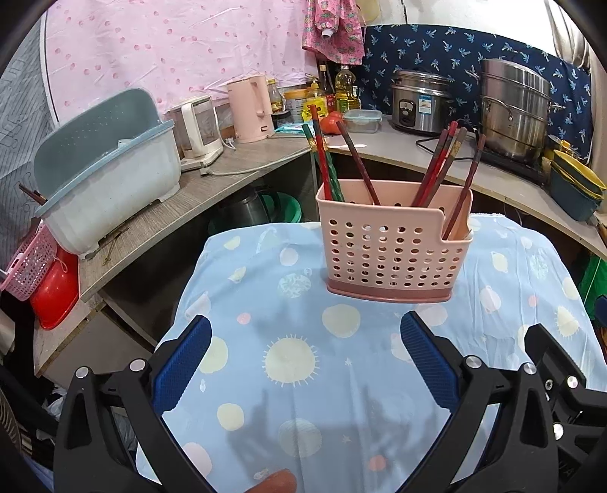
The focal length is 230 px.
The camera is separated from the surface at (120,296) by 463 mm.
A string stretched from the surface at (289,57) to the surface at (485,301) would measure 1235 mm.
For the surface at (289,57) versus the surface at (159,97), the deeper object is the surface at (289,57).
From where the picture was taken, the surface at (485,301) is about 262 mm away.
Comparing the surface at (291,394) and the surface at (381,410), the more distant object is the surface at (291,394).
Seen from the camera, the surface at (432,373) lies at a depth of 74 mm.
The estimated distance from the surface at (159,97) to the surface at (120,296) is 615 mm.
